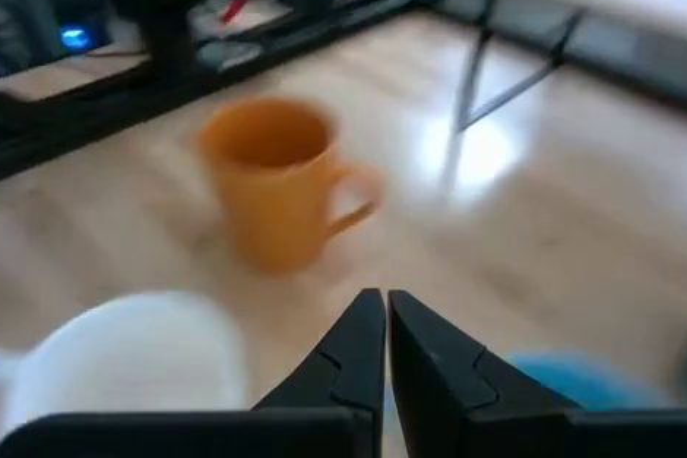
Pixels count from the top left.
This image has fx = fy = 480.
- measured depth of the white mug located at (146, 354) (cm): 22.1
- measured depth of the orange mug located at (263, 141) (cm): 32.7
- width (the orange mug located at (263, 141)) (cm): 8.9
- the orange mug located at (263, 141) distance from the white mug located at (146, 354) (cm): 16.3
